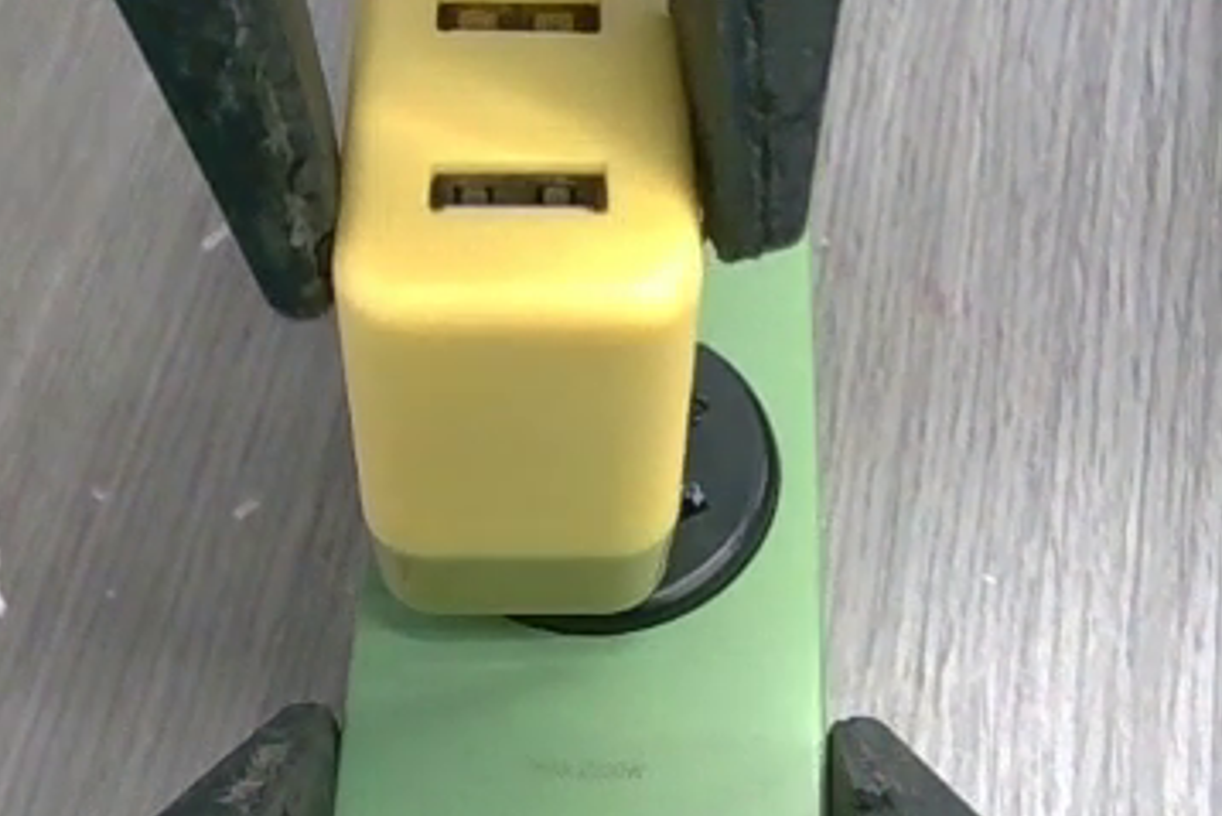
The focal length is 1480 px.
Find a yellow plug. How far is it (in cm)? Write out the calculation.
Position in the image: (517, 247)
Opposite edges: (336, 271), (701, 271)
Apparent size = 701 - 336 = 365 px
Actual size ≈ 2.4 cm
Distance = focal length * actual size / apparent size = 1480 * 2.4 / 365 = 9.7 cm
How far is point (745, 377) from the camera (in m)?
0.15
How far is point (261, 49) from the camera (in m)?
0.09
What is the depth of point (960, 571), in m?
0.19
